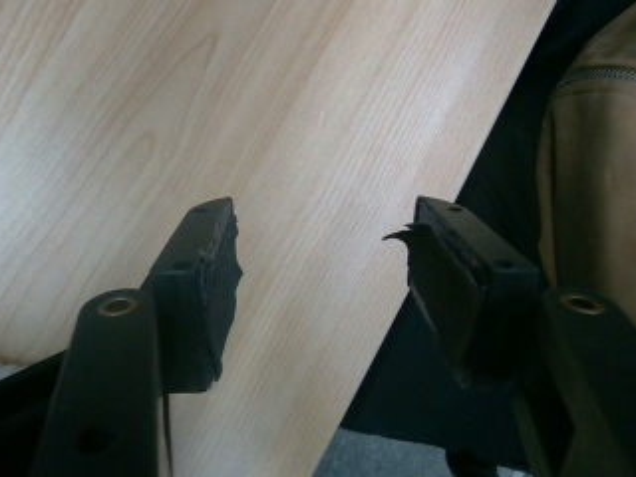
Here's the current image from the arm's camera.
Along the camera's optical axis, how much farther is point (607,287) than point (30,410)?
16.6 cm
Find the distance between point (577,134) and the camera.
25.9 cm
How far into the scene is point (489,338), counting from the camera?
8.0 cm
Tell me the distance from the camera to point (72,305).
16.3 cm
